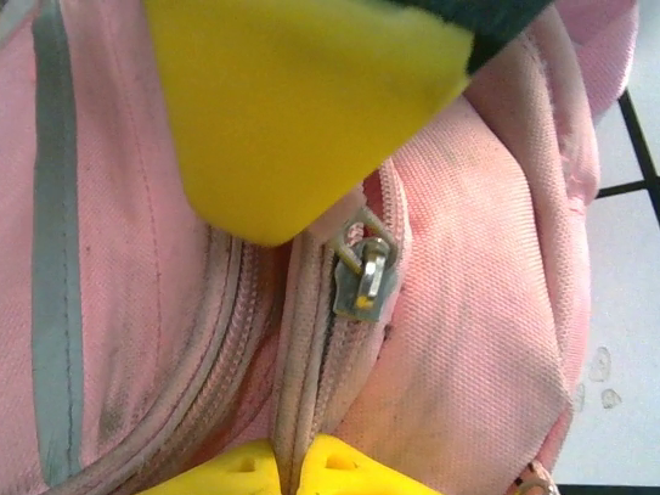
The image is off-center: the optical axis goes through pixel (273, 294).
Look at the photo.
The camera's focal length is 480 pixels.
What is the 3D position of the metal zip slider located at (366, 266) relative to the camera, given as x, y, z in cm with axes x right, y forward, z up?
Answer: (1.5, 7.9, 0.5)
